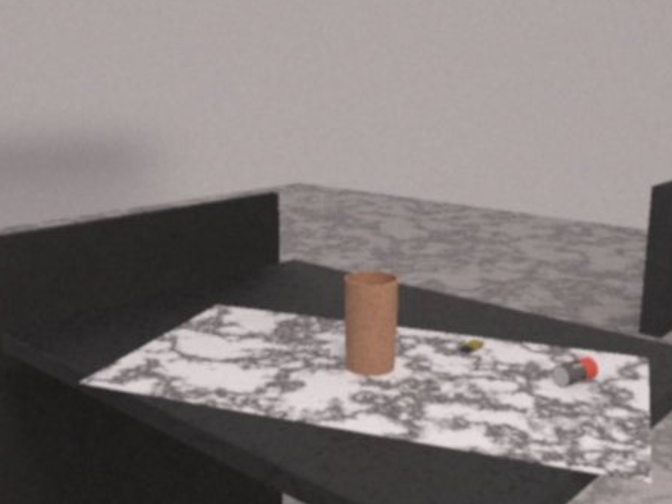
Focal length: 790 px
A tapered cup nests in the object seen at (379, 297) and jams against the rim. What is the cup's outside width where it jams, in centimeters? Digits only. 6.0
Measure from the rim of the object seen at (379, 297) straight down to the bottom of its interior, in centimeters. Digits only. 10.9
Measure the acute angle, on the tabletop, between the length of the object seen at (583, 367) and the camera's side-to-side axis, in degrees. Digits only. 34
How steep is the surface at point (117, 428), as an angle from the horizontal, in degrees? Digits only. 90
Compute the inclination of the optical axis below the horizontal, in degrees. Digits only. 13
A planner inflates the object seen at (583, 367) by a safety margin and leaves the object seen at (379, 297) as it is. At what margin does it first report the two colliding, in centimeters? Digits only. 18.3
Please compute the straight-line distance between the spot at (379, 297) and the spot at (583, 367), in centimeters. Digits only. 24.6
